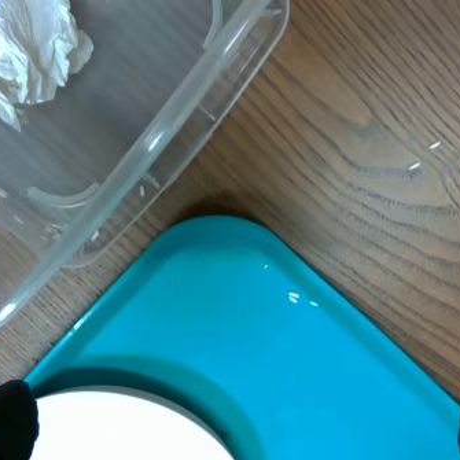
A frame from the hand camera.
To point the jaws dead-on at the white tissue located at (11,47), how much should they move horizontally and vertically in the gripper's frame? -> 4.0 in left, 2.6 in up
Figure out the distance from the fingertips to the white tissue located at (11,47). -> about 7.1 in
